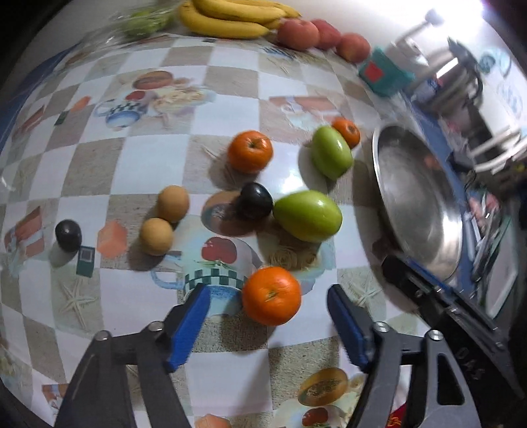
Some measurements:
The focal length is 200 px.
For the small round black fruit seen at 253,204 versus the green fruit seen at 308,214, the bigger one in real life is the green fruit.
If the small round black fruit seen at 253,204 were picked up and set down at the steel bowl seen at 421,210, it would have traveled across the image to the right.
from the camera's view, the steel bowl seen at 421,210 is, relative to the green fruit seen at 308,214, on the right.
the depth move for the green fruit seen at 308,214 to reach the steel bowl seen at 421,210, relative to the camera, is farther
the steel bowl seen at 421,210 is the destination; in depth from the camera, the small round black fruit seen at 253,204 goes farther
